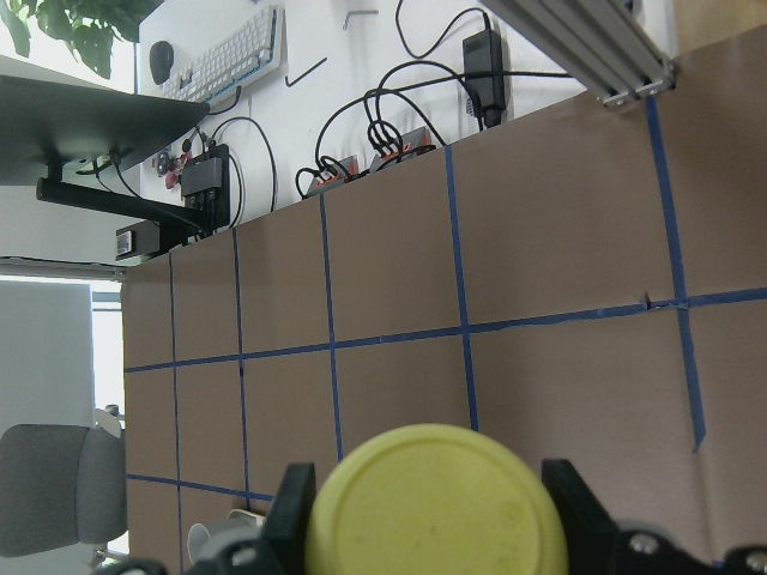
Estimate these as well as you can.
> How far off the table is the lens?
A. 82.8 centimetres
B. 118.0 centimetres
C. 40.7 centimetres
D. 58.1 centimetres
D
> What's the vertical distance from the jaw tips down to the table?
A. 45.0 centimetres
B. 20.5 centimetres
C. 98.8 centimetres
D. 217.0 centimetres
A
